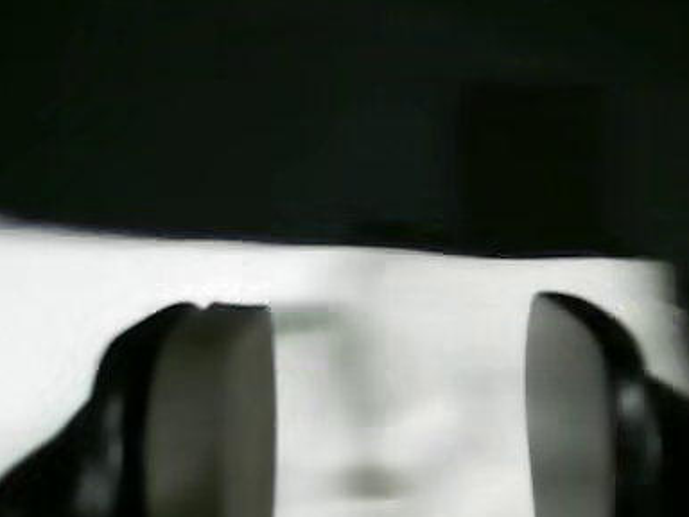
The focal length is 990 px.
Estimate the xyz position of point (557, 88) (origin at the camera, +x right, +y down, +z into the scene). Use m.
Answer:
(0.054, -0.042, 0.252)

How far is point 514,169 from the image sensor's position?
0.798 ft

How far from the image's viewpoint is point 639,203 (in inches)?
9.61

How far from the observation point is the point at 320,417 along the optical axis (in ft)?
0.72

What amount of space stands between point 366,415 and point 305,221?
49mm

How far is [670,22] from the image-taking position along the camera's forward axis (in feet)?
0.86

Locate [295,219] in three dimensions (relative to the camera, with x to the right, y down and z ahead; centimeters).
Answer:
(-1.1, -0.8, 23.6)

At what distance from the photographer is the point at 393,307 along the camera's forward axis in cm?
22.8

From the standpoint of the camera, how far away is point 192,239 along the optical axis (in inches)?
9.15

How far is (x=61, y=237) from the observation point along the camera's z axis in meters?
0.23

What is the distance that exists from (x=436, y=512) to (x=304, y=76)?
0.11m

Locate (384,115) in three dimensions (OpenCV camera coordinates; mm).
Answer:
(10, -34, 246)

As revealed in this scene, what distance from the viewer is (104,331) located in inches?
8.79

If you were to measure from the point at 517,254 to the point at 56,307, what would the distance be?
107 mm

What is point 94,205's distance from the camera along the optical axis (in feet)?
0.77
